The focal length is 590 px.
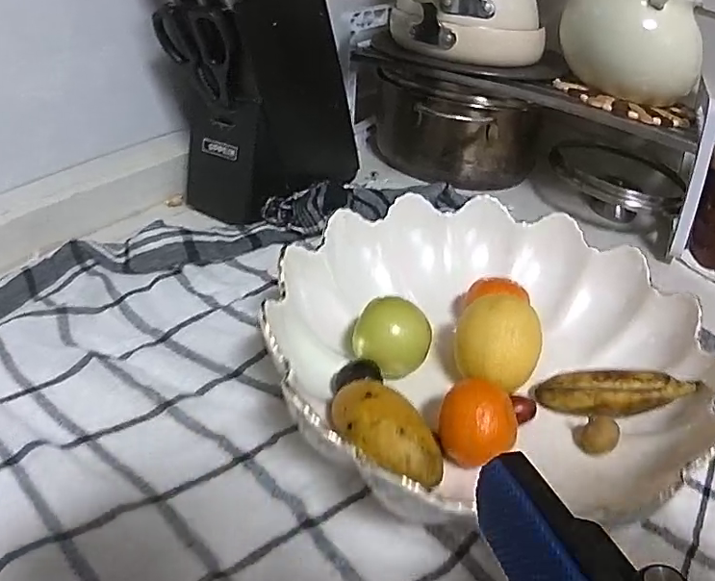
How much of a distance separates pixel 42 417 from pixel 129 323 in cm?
10.2

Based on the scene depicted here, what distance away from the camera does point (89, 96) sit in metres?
0.454

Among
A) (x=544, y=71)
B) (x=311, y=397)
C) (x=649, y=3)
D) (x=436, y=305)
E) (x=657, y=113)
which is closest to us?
(x=311, y=397)

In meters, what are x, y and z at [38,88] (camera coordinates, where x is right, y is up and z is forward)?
(-0.253, 0.167, 0.411)

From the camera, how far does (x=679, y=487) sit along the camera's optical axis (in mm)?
223

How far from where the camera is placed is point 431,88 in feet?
1.927

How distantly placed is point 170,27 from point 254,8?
7.3 centimetres

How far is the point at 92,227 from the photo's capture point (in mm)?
491

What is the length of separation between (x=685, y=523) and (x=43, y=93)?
0.554 meters

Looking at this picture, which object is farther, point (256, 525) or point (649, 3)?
point (649, 3)

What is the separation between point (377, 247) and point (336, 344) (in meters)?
0.084

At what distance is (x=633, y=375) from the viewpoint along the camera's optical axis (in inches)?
13.08

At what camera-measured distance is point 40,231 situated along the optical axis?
449 millimetres

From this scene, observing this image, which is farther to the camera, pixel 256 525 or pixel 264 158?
pixel 264 158

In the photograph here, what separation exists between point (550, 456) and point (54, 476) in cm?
27.8

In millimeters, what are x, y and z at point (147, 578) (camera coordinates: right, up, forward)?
(-93, -136, 241)

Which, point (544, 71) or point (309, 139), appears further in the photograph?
point (544, 71)

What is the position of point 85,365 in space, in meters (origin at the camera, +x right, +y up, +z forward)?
(-0.173, -0.049, 0.349)

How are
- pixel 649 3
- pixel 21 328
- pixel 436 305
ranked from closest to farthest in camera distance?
pixel 21 328 → pixel 436 305 → pixel 649 3

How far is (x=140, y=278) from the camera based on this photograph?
0.439 m

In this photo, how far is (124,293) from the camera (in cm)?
42.2

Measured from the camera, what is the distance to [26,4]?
370 mm

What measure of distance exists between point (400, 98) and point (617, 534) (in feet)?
1.560
